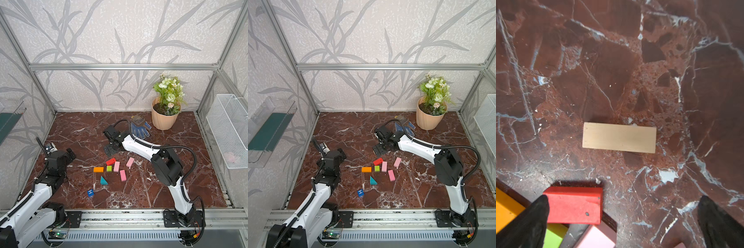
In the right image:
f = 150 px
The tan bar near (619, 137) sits 154 mm from the camera.
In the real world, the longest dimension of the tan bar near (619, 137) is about 75 mm.
